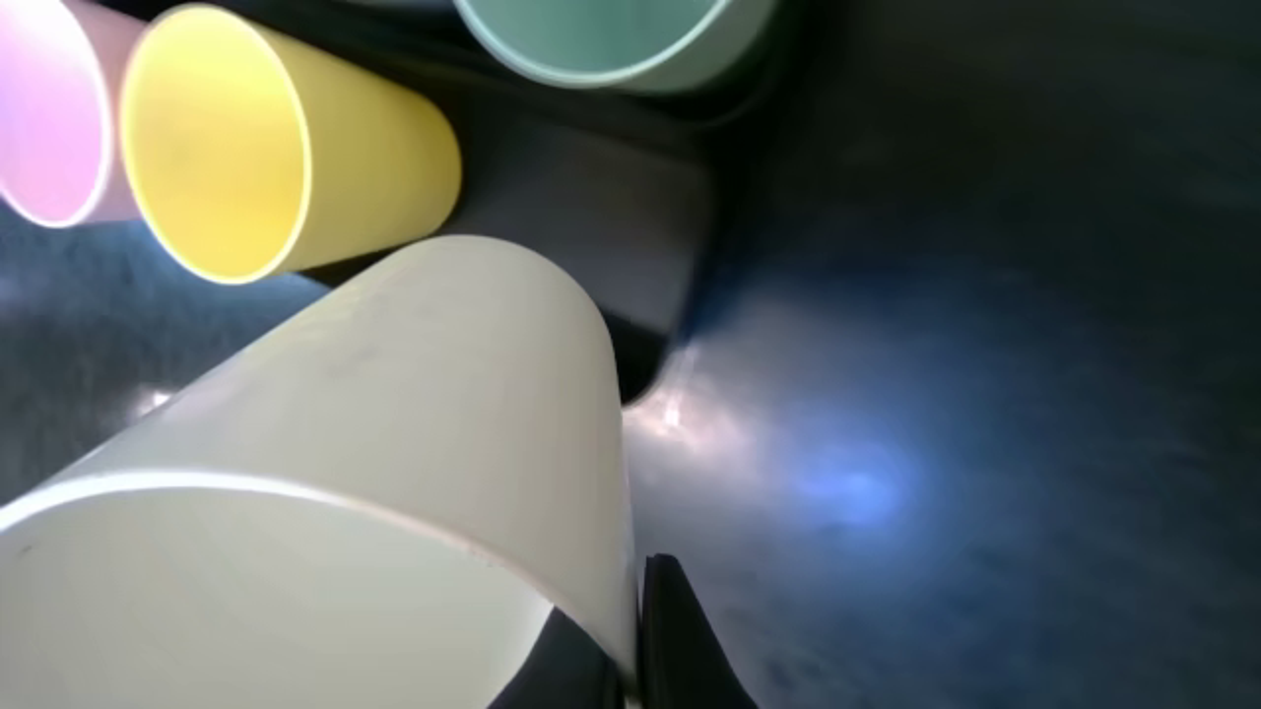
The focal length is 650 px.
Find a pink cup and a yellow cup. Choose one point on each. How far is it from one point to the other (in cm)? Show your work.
Pink cup: pixel (67, 40), depth: about 20.3 cm
Yellow cup: pixel (233, 164), depth: about 19.9 cm
Gap in the image plane: about 6.8 cm
Depth gap = 20.3 - 19.9 = 0.4 cm
Total distance = sqrt(gap in the image plane^2 + depth gap^2) = sqrt(6.8^2 + 0.4^2) = 6.8 cm
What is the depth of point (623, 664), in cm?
6.9
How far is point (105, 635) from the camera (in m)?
0.09
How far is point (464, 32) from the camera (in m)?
0.22
